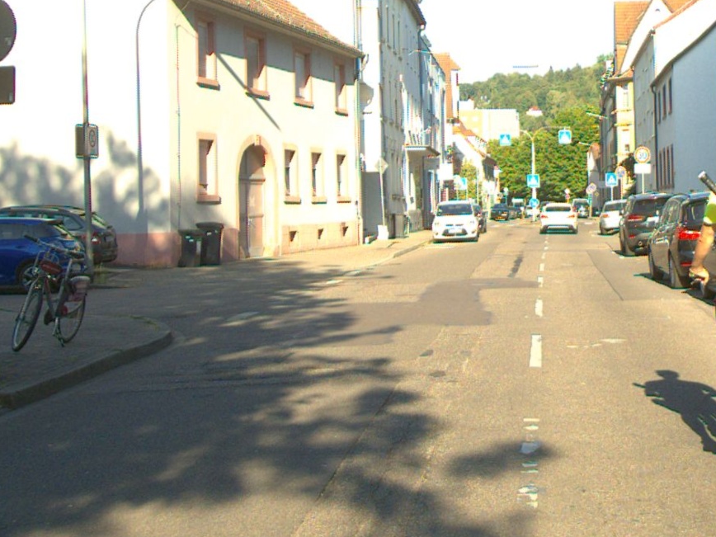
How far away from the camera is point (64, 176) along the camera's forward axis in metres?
34.5

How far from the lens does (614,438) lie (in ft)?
28.3

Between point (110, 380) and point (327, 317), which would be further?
point (327, 317)

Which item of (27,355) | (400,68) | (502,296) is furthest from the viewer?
(400,68)

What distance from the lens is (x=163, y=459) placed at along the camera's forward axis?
8694 mm

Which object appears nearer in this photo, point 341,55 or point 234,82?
point 234,82

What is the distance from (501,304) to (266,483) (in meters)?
12.8

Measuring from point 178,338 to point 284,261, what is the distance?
773 inches

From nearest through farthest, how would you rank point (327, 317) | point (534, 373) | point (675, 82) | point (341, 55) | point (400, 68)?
point (534, 373)
point (327, 317)
point (341, 55)
point (675, 82)
point (400, 68)

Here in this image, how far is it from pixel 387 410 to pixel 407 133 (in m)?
57.0

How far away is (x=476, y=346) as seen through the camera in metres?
14.2

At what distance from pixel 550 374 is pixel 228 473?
4489 millimetres

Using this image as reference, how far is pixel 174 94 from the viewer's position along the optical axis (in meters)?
33.8

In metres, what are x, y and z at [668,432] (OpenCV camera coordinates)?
(2.07, 1.05, 8.83)

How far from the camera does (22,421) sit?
35.9ft

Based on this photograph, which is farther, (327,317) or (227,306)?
(227,306)

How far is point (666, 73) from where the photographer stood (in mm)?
60302

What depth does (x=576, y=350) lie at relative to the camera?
13.6m

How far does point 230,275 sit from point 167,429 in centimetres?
2221

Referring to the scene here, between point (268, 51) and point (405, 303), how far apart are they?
20543 millimetres

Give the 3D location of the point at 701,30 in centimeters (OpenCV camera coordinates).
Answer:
(1756, -1163, 6653)

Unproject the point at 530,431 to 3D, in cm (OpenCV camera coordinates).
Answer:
(114, 103, 881)

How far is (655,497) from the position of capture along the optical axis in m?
6.93
